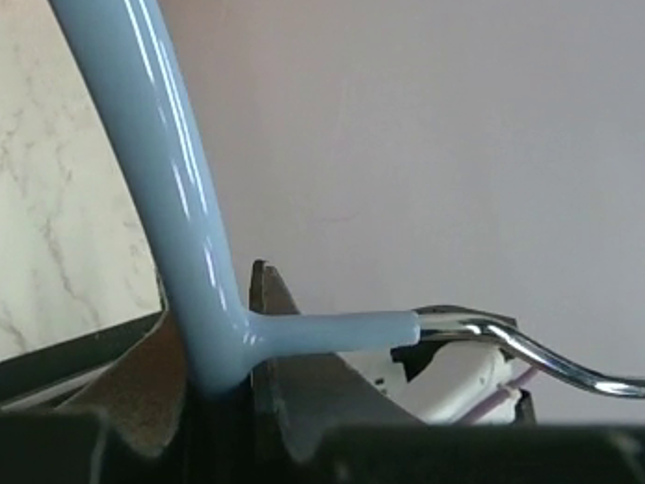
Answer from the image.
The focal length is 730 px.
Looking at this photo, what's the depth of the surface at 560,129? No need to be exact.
Around 82 cm
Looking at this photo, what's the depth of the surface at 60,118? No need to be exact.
Around 77 cm
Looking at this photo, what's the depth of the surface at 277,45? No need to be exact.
Around 90 cm
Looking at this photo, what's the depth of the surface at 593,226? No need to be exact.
Around 82 cm
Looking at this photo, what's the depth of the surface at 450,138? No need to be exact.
Around 86 cm
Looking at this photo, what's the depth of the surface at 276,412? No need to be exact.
Around 8 cm
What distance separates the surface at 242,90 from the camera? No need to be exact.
Around 92 cm
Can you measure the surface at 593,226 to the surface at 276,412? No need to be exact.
Around 80 cm
